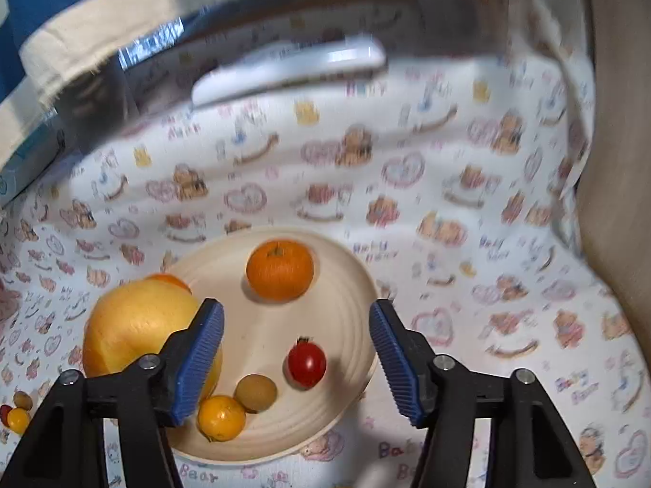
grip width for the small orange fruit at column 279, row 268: 4.9 cm
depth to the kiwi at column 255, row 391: 14.7 cm
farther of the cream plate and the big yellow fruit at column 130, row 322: the cream plate
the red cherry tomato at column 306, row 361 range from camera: 15.8 cm
